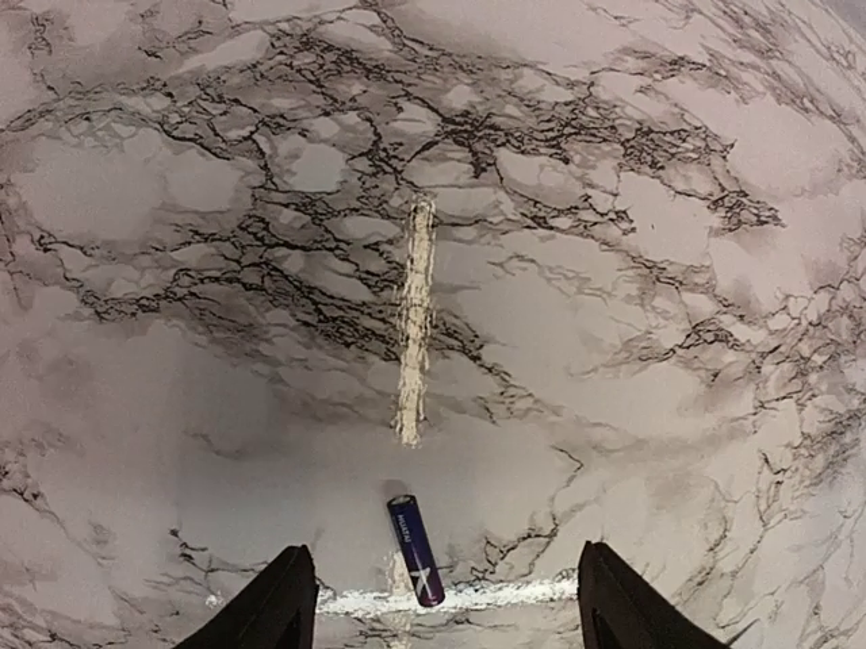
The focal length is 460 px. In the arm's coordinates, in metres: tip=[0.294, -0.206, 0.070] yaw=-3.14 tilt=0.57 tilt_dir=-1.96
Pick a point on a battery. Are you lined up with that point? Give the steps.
Battery: at (403, 510)
Spot straight below the gripper: (406, 505)
Offset right in the picture ≈ -0.001 m
Offset up in the picture ≈ -0.002 m
Picture right, in the arm's axes = (cos(yaw), sin(yaw)) = (cos(-3.14), sin(-3.14)) = (-1.000, -0.002)
Picture up, in the arm's axes = (-sin(yaw), cos(yaw)) = (0.002, -1.000)
Move = offset right × picture right + offset up × picture up = -0.001 × (-1.000, -0.002) + (-0.002) × (0.002, -1.000) = (0.001, 0.002) m
Goal = tip + move = (0.294, -0.206) + (0.001, 0.002) = (0.295, -0.204) m
Distance to move = √(0.001² + 0.002²) = 0.002 m
Lined up (within 0.02 m)? 0.002 < 0.02, so yes
